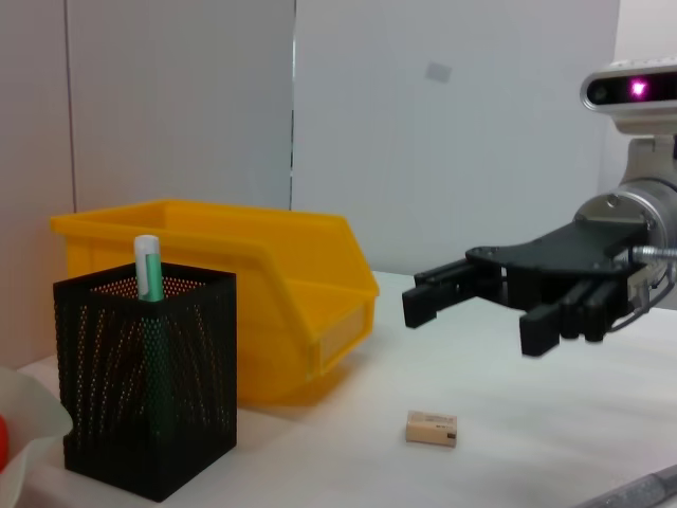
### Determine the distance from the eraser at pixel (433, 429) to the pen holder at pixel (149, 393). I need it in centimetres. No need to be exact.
18

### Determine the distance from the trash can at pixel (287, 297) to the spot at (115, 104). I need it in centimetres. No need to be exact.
28

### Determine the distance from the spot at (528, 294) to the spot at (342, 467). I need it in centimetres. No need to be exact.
16

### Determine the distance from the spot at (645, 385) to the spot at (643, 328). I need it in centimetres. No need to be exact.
16

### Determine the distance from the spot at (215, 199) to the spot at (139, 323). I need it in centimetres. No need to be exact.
43

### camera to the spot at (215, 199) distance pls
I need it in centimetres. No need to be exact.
74

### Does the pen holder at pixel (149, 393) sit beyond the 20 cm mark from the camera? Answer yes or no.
Yes.

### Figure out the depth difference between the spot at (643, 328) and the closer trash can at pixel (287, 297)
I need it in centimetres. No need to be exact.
24

